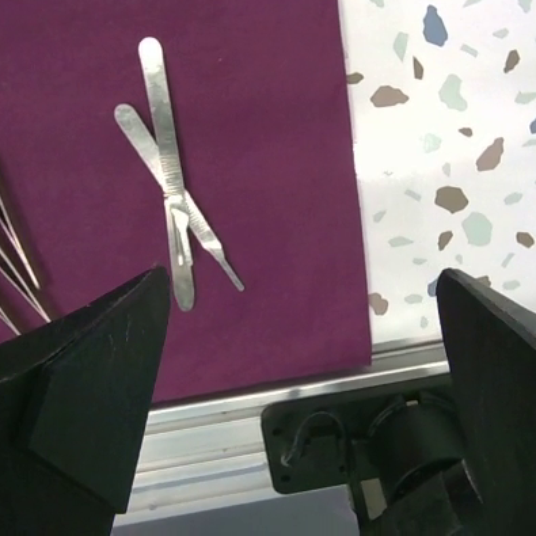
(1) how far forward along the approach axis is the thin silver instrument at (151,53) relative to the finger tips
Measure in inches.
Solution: 6.2 in
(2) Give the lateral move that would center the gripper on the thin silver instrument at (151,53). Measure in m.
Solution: Left 0.079 m
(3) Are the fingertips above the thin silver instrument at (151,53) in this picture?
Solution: No
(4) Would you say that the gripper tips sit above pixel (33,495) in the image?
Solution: Yes
